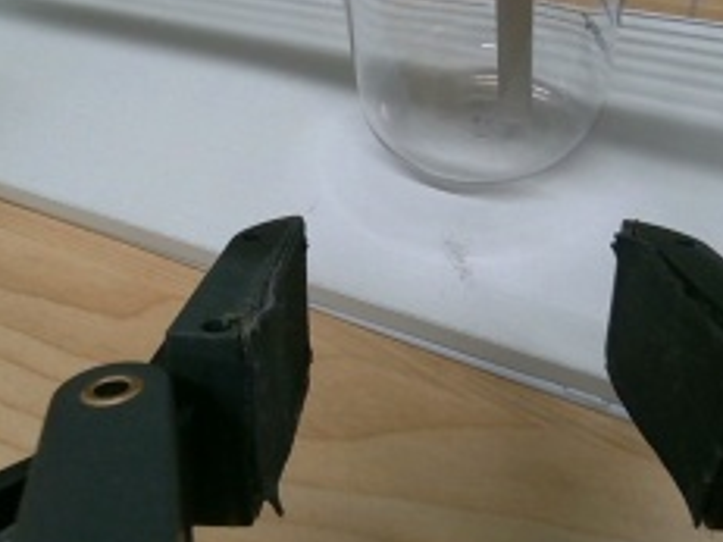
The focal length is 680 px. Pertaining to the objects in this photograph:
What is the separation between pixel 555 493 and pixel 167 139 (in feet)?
0.53

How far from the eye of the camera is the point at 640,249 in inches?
3.66

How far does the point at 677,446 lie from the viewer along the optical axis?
0.275 feet

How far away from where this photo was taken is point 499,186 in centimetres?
19.1

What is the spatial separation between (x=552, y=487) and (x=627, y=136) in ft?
0.35

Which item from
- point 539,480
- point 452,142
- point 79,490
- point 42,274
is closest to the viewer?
point 79,490

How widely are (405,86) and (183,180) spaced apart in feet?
0.27

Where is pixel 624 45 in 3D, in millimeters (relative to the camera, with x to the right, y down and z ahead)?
(91, -78, 226)

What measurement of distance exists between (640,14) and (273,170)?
14.3 centimetres

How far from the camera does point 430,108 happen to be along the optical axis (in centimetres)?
16.8

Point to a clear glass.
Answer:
(471, 48)

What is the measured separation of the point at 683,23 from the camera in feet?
0.75

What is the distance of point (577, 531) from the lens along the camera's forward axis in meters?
0.15

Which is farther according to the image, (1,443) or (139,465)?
(1,443)

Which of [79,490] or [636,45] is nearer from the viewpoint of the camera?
[79,490]

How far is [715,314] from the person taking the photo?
77 millimetres

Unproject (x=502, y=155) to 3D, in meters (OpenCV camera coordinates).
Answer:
(0.038, -0.031, 0.178)

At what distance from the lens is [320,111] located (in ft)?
0.74
